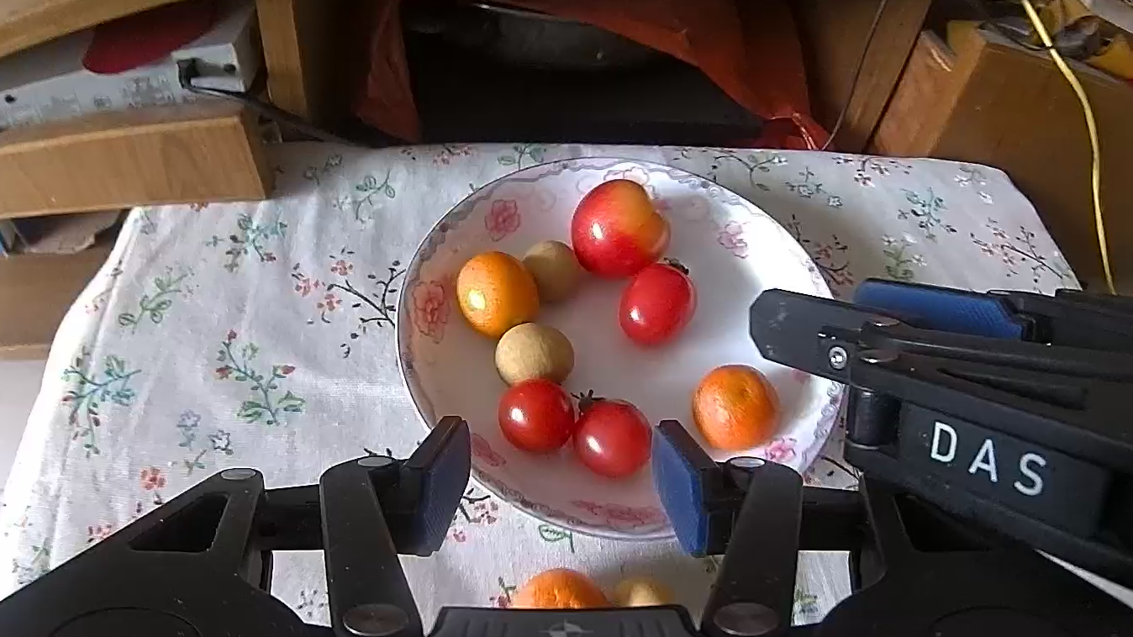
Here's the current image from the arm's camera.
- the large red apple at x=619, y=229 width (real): 3.9 centimetres.
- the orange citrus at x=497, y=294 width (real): 3.3 centimetres.
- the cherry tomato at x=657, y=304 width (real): 3.7 centimetres.
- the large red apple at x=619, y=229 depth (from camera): 26.4 centimetres.
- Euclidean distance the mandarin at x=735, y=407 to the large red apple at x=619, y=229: 9.0 centimetres.
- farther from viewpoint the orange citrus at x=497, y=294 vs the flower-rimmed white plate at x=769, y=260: The flower-rimmed white plate.
